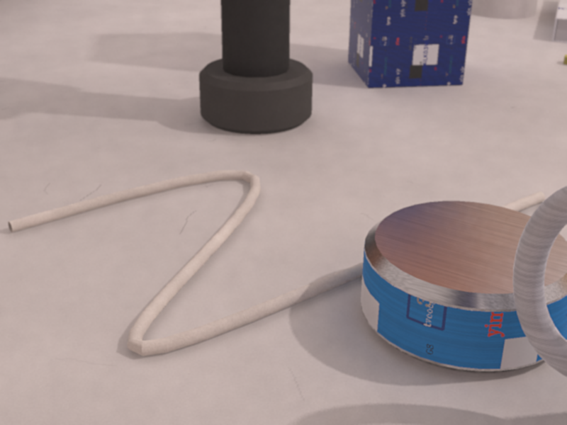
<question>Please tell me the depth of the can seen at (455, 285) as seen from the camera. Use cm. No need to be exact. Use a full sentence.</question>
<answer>From the viewpoint of this photo, the can seen at (455, 285) is 28cm away.</answer>
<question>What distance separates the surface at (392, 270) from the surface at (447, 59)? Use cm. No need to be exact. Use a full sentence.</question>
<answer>From the surface at (392, 270) to the surface at (447, 59) it is 35cm.</answer>
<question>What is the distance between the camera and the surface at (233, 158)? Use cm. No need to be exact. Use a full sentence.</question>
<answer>Looking through the camera, the surface at (233, 158) is about 48cm away.</answer>
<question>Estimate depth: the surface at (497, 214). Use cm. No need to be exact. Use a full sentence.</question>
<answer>From the lens, the surface at (497, 214) is about 33cm away.</answer>
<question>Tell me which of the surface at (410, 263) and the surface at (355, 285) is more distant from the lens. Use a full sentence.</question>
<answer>Between the surface at (410, 263) and the surface at (355, 285), the more distant from the lens is the surface at (355, 285).</answer>
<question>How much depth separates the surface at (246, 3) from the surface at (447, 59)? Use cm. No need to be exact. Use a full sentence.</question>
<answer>The additional distance from the camera to the surface at (447, 59), beyond the surface at (246, 3), is 12cm.</answer>
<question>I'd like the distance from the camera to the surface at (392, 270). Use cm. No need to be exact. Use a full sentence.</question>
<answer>The surface at (392, 270) sits 29cm from the camera.</answer>
